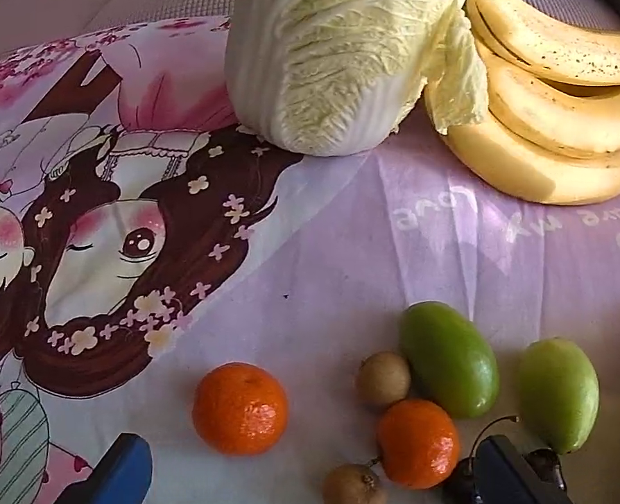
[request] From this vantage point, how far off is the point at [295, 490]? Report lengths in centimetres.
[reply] 16.0 cm
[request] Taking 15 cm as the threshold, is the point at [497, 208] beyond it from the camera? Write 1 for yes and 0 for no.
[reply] 1
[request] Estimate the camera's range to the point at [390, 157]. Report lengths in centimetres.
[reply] 25.1 cm
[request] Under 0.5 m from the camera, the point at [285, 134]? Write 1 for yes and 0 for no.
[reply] 1
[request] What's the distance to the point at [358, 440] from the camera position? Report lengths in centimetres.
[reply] 17.0 cm
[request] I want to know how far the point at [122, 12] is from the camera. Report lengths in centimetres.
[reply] 44.8 cm
